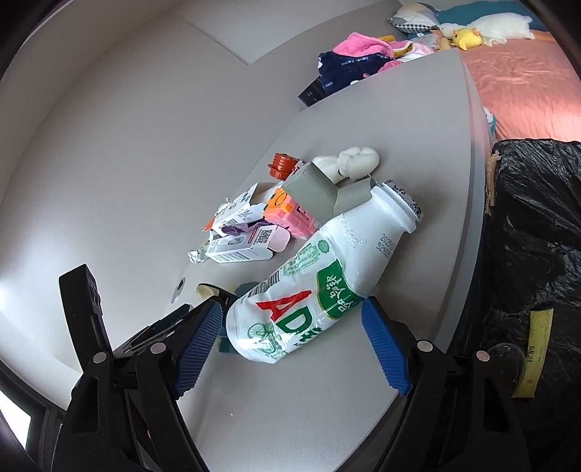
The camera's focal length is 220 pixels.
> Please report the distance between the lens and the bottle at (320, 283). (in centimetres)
~11.7 centimetres
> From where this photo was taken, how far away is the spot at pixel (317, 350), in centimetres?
~13.0 centimetres
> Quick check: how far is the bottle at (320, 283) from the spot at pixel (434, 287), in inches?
~2.5 inches
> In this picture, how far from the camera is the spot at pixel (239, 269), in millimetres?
~272 millimetres
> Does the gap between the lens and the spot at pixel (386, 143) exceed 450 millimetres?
nope
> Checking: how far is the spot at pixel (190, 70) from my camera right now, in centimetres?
~40.6 centimetres
